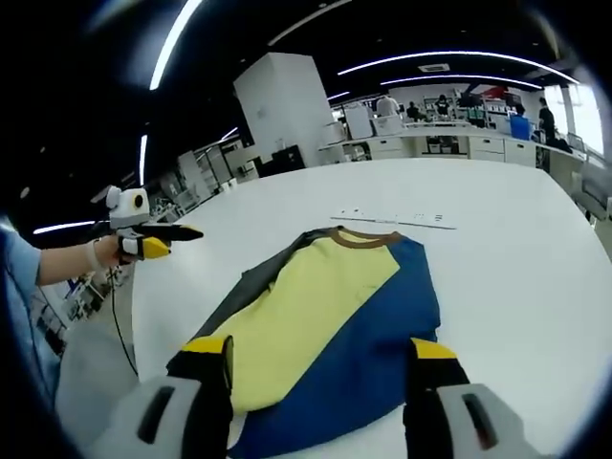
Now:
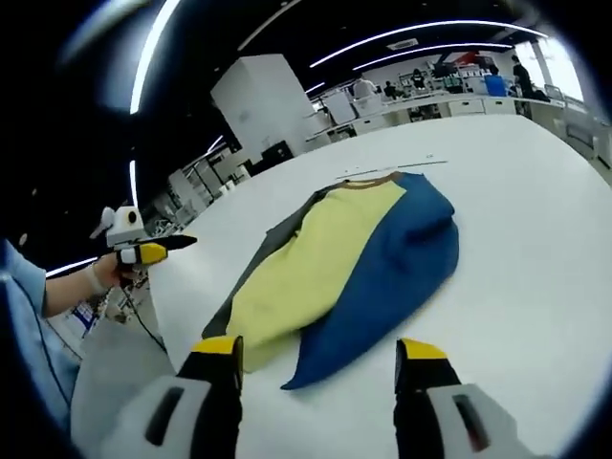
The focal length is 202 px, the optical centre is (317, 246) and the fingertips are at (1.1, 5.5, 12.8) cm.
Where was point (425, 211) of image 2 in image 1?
[409, 314]
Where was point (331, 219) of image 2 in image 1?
[310, 280]
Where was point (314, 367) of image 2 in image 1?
[257, 446]
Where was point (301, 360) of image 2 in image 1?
[244, 436]
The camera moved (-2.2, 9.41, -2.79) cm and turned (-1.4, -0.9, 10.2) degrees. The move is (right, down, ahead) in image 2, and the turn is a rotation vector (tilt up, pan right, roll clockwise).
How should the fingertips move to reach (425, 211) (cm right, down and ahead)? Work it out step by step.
Match in image 1: (409, 314)
Lens distortion: too large to triangulate
Depth ≈ 22.4 cm
Right of the camera ≈ 13.5 cm
Down from the camera ≈ -4.3 cm
Offset = (right, down, depth) − fingertips = (13.5, -4.3, 22.4) − (1.1, 5.5, 12.8) = (12.4, -9.8, 9.6) cm
Would the fingertips close on that exact spot? no
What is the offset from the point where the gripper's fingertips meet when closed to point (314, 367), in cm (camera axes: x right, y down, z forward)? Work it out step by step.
Match in image 1: (257, 446)
Lens distortion: too large to triangulate
Depth ≈ 14.4 cm
Right of the camera ≈ -0.2 cm
Down from the camera ≈ 9.9 cm
Offset = (right, down, depth) − fingertips = (-0.2, 9.9, 14.4) − (1.1, 5.5, 12.8) = (-1.3, 4.4, 1.6) cm
Would the fingertips close on that exact spot? no
